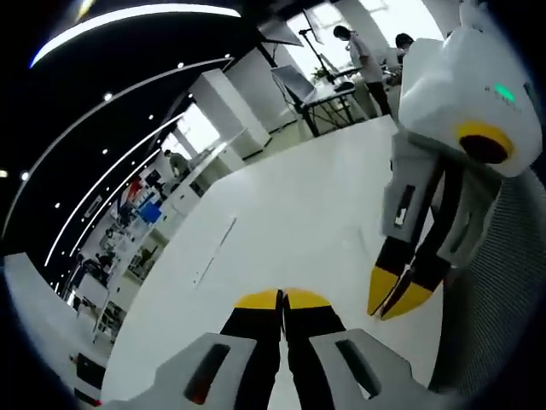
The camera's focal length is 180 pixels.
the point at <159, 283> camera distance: 0.64 m
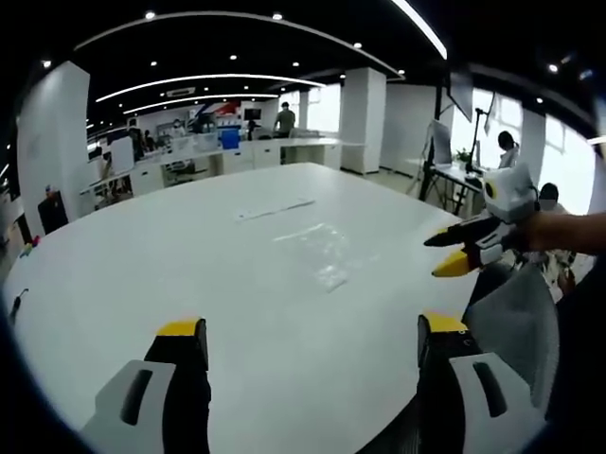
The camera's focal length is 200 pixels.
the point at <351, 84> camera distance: 3.85 m
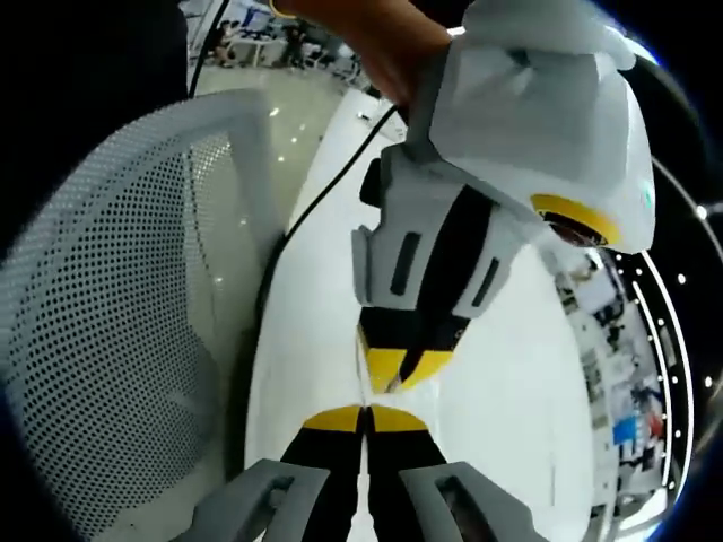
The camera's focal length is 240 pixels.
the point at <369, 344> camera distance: 0.11 m
